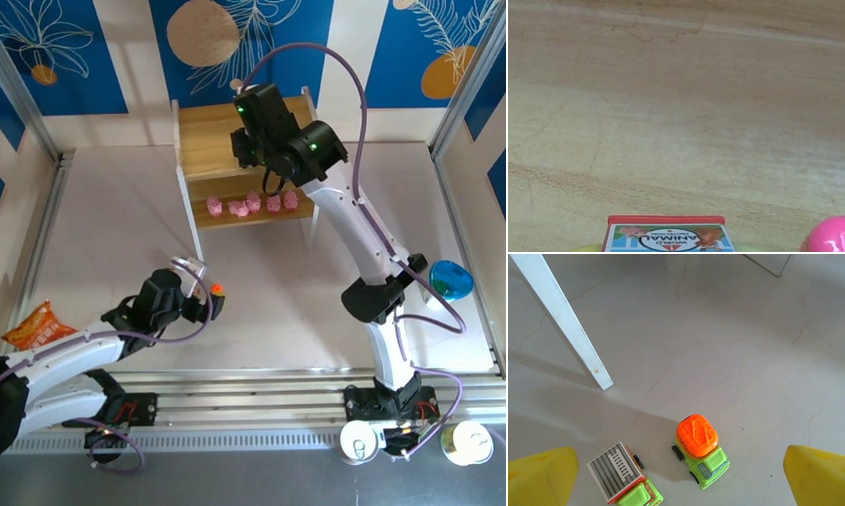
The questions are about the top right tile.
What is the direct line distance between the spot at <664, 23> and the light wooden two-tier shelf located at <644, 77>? 27 mm
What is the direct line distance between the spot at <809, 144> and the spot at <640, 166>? 59 mm
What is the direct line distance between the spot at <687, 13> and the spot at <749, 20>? 26 mm
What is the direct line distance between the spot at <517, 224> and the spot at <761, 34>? 115 mm
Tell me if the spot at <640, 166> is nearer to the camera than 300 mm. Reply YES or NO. YES
